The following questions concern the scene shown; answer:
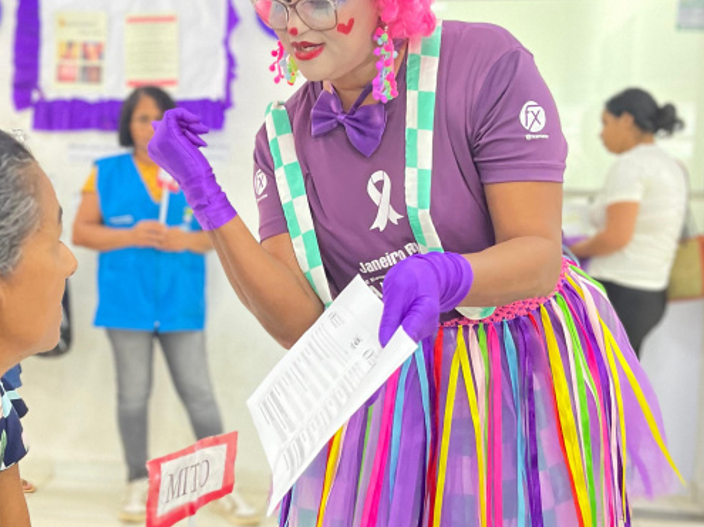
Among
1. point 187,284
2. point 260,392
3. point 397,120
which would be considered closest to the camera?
point 260,392

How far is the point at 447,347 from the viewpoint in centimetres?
141

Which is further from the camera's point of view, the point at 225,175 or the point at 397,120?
the point at 225,175

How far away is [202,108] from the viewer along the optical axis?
359cm

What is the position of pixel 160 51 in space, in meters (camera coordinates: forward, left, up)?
(3.59, 0.74, 0.82)

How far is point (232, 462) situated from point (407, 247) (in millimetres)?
422

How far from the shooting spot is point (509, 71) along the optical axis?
1.34 metres

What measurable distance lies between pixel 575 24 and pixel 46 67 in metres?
2.08

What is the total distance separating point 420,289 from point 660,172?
2.49 meters

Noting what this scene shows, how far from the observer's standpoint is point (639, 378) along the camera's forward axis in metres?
1.57

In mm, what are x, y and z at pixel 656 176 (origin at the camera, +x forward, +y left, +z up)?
(3399, -1051, 301)

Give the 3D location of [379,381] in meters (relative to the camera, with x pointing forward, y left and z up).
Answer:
(0.97, -0.03, -0.12)

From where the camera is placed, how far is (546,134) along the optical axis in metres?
1.33

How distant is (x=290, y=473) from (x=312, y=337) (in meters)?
0.24

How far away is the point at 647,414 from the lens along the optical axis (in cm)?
155

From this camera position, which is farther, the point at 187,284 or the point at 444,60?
the point at 187,284

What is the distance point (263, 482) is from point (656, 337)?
1.65m

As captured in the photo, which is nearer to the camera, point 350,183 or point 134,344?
point 350,183

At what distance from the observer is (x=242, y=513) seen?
11.0ft

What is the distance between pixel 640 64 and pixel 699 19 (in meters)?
0.26

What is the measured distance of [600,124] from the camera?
3875 mm

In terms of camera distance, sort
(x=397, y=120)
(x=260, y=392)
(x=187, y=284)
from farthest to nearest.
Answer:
(x=187, y=284) → (x=397, y=120) → (x=260, y=392)

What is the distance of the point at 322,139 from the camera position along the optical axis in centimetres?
144
